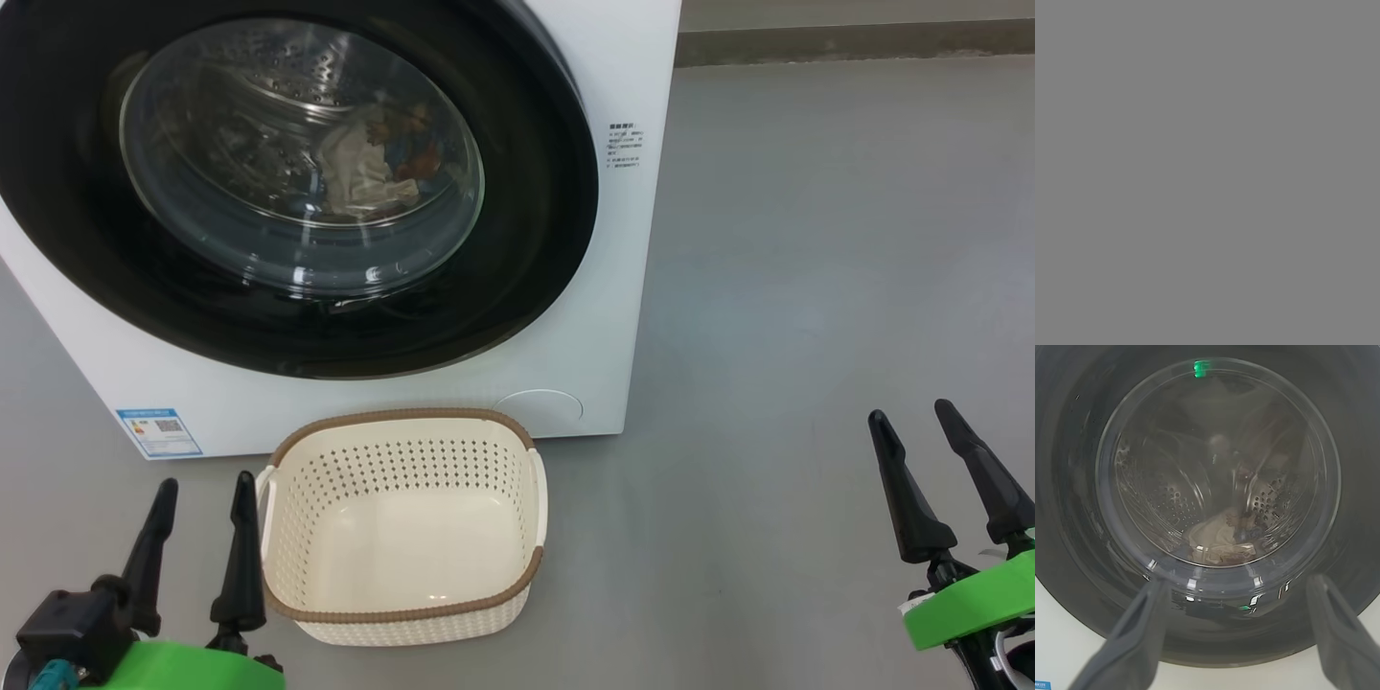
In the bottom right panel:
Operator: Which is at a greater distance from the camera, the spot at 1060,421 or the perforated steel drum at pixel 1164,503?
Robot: The perforated steel drum at pixel 1164,503 is the more distant one.
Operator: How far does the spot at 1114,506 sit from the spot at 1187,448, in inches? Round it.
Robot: The distance is about 4 in.
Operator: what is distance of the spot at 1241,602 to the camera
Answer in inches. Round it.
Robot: Its depth is about 18 in.
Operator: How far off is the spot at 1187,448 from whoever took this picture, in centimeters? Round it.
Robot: The spot at 1187,448 sits about 42 cm away.
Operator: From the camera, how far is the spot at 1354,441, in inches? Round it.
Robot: Around 14 in.
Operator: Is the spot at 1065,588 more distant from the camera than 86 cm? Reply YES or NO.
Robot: NO
